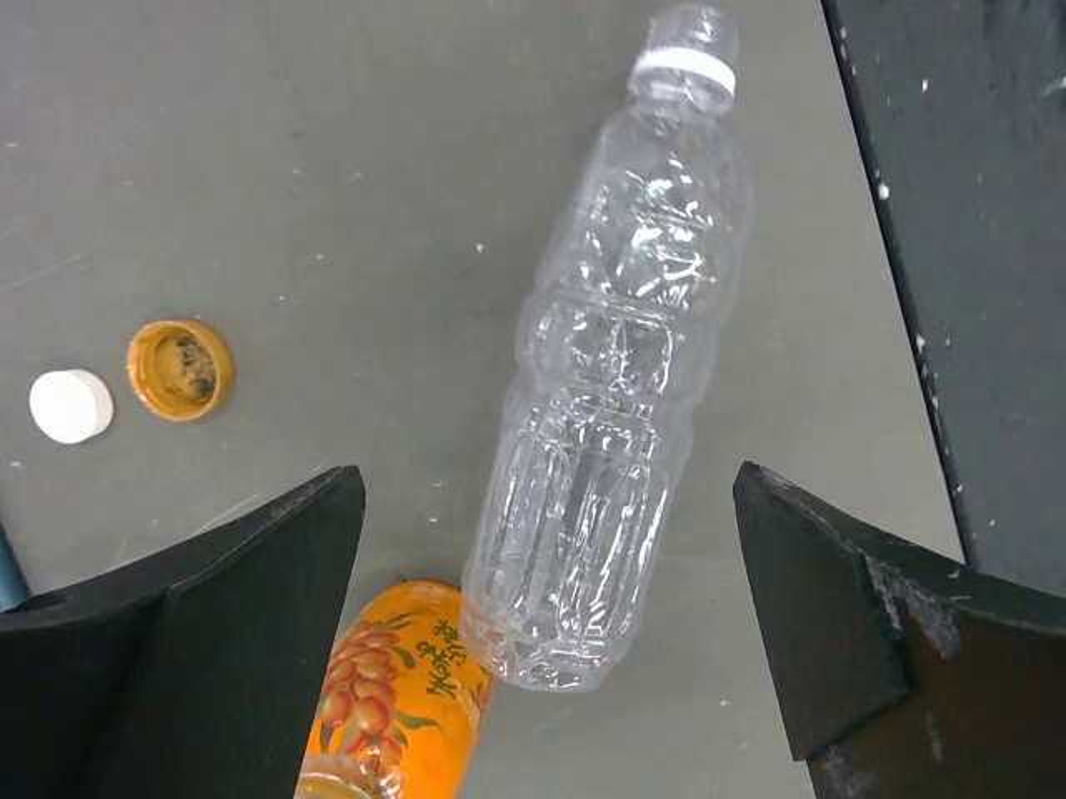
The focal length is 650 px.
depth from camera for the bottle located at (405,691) ~20.9 centimetres
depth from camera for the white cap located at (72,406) ~27.5 centimetres
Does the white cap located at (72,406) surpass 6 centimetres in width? no
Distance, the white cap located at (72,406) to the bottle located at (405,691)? ~19.3 centimetres
